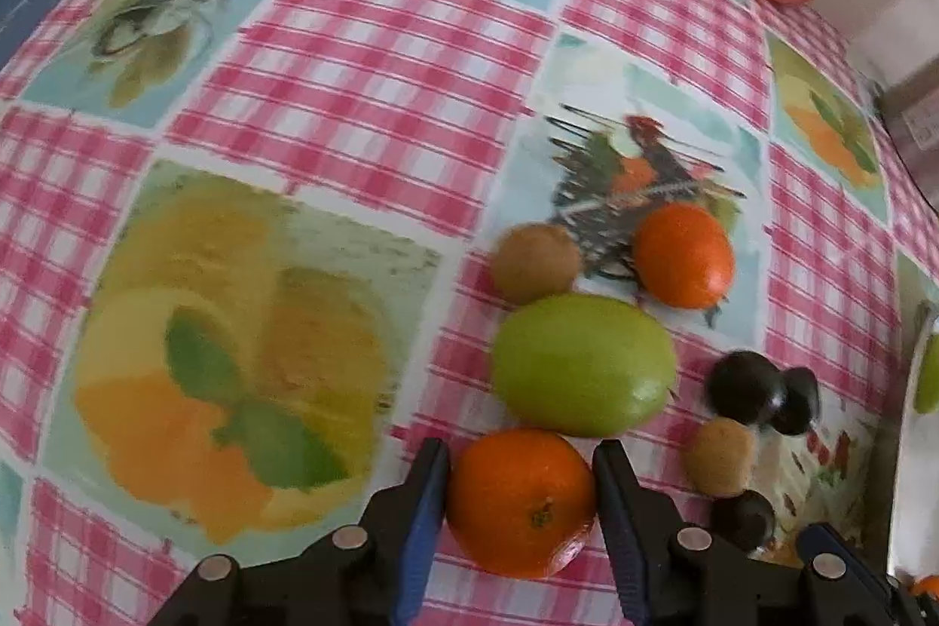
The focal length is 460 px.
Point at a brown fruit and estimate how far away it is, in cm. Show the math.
Position in the image: (538, 259)
Endpoints: (490, 274), (578, 248)
Apparent size = √((578 - 490)² + (274 - 248)²) = 92 px
Physical size ≈ 2.6 cm
Depth = focal length × physical size / apparent size = 460 × 2.6 / 92 = 13.0 cm
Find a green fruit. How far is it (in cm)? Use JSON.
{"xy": [576, 364], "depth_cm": 11.1}
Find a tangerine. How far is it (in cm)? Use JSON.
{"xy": [521, 490], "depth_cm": 10.2}
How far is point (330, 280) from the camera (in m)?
0.130
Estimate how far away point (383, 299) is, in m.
0.134
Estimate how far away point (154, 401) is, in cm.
10.7
